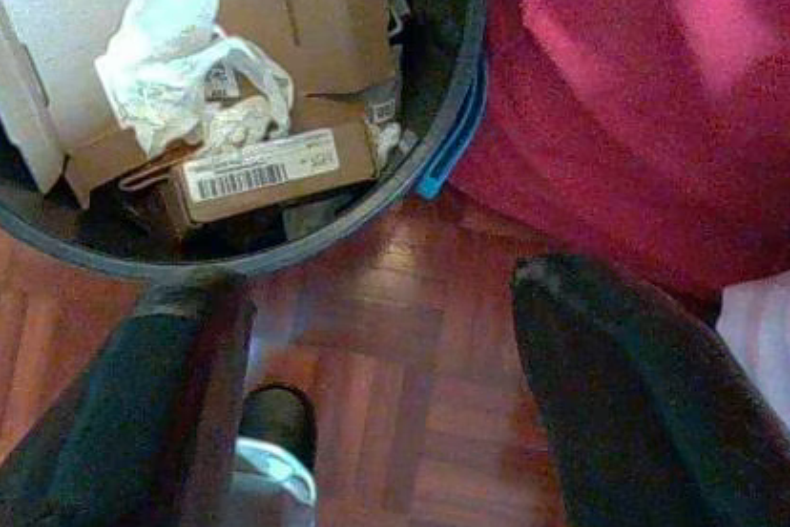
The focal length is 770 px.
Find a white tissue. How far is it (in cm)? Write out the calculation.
Location: (166, 44)
Edge pixels: (115, 112), (225, 37)
Span in pixels = sqrt((225 - 115)**2 + (112 - 37)**2) = 133 px
Actual span ~ 8.7 cm
Distance from the camera = focal length * actual span / span in pixels = 770 * 8.7 / 133 = 50.4 cm
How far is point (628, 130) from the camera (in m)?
0.40
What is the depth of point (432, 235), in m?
0.66
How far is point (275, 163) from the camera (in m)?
0.49
